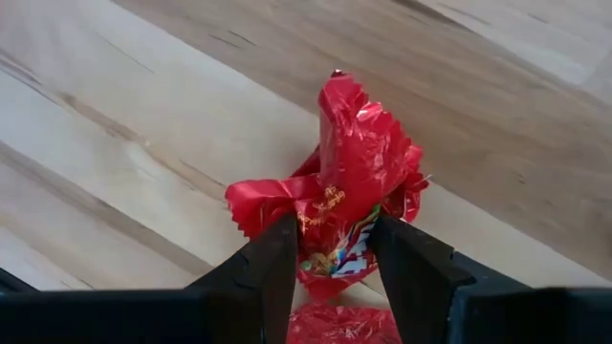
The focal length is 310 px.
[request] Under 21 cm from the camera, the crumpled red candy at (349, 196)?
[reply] yes
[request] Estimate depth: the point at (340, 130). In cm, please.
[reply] 8.5 cm
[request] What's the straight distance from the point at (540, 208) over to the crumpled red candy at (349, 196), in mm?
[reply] 62 mm
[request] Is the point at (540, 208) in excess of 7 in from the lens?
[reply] no
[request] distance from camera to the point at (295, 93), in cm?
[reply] 10.1 cm
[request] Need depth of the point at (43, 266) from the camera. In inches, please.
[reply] 6.4 in
